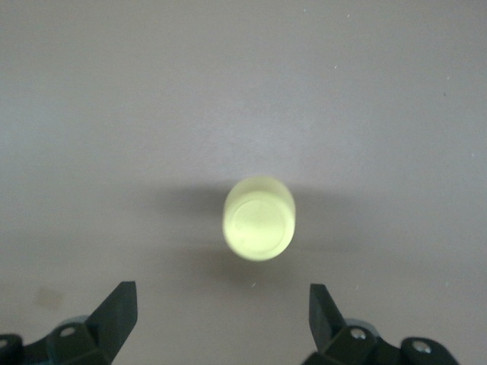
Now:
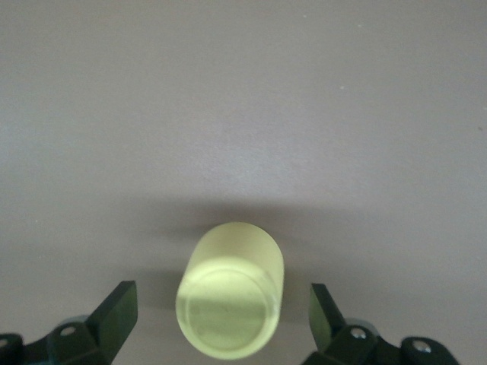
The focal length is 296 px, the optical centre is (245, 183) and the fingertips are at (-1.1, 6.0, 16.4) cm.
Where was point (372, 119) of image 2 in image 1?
[360, 91]
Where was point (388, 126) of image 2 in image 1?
[373, 96]
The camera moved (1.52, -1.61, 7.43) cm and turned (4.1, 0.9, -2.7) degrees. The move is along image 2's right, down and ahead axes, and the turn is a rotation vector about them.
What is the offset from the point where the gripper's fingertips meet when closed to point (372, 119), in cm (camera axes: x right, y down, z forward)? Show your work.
In image 1: (360, 91)
Lens distortion: small
With the camera's turn undone = (360, 91) rotated by (-4.1, -0.9, 2.7) degrees = (356, 119)
Shift in x = 356 - 372 = -16 px
Pixels from centre = 356 - 245 = 111 px
Depth = (focal length × move right - pixels from centre × move ahead) / shift = (296 × 1.52 - 111 × 7.43) / (-16) = (449.92 - 824.73) / (-16) = -374.81 / (-16) = 23.4 cm
Right of the camera = (x - centre x) × depth / focal length = (372 - 245) × 23.4 / 296 = 10.0 cm
Down from the camera = (y - centre y) × depth / focal length = (119 - 183) × 23.4 / 296 = -5.1 cm
Offset = (right, down, depth) - fingertips = (10.0, -5.1, 23.4) - (-1.1, 6.0, 16.4) = (11.1, -11.1, 7.0) cm
Would closing now pinch that exact spot? no
